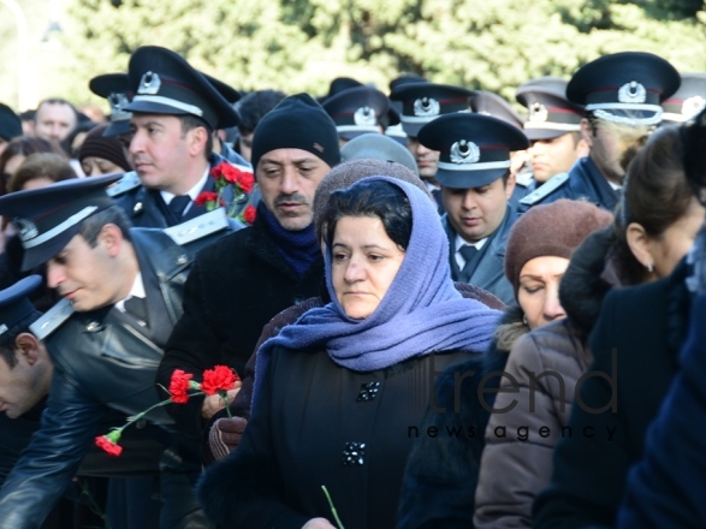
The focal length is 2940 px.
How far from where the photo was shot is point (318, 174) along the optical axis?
38.3 feet

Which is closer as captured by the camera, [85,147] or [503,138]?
[503,138]

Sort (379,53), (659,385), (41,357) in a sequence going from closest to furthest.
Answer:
(659,385), (41,357), (379,53)

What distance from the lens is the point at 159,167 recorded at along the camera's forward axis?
556 inches

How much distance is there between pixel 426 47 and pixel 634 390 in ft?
143

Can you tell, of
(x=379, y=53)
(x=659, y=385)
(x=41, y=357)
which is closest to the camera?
(x=659, y=385)

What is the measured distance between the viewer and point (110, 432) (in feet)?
36.5

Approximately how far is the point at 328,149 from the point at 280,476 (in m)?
3.96

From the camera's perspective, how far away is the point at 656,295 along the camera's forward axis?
495 cm

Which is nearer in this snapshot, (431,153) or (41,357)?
(41,357)

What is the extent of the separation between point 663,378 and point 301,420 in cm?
313

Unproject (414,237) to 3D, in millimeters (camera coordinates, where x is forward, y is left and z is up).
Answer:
(8147, -170, 75)

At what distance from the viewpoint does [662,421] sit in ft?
12.8

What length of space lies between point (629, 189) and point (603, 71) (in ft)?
27.3

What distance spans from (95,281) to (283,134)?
1003 mm

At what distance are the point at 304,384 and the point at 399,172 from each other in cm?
197

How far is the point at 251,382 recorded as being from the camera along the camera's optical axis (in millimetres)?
9289

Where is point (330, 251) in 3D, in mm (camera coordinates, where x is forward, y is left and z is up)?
(8496, 66, 36)

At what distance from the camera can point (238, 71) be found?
51.8 m

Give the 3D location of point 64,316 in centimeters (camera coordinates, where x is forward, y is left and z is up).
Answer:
(1141, 112, -20)

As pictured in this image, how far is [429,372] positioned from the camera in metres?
8.04

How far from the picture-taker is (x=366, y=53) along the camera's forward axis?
50.8 m

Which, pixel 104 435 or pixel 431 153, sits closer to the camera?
pixel 104 435
